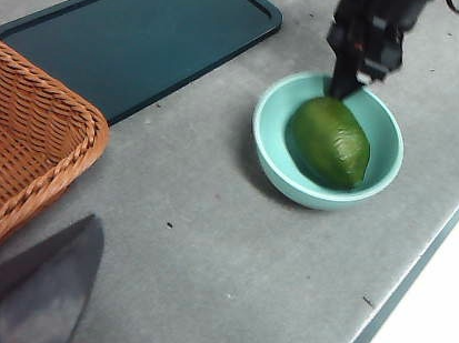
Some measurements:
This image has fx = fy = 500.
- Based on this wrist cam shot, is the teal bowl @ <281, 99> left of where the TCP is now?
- Yes.
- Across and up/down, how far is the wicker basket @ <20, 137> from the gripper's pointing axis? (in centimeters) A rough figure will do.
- Left 22 cm and down 10 cm.
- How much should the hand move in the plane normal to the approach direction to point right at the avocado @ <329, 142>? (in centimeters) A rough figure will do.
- Right 3 cm and down 10 cm.
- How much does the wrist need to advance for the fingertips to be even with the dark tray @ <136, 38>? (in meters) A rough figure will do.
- 0.40 m.
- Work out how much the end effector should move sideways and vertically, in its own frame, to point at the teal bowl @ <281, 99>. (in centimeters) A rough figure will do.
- Left 1 cm and down 8 cm.
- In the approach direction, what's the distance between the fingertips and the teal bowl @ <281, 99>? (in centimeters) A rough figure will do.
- 31 cm.
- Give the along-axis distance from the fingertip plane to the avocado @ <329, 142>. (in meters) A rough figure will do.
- 0.27 m.
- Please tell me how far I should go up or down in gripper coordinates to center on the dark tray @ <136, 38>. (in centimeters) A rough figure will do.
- Down 5 cm.
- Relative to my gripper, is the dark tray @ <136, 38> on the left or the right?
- Left.
